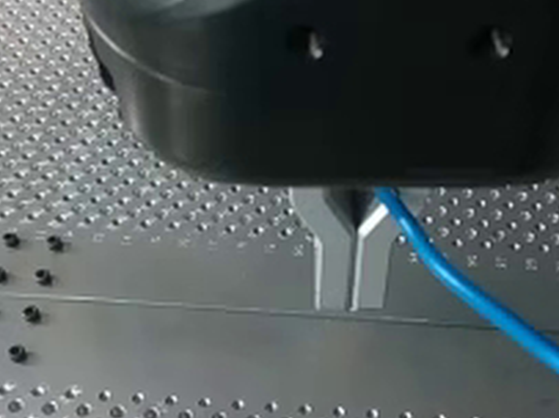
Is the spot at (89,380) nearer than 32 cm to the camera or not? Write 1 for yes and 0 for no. 0
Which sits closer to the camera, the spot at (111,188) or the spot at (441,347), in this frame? the spot at (441,347)
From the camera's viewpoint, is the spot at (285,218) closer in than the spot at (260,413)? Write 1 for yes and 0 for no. 0
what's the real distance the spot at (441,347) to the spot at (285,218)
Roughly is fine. roughly 15 cm
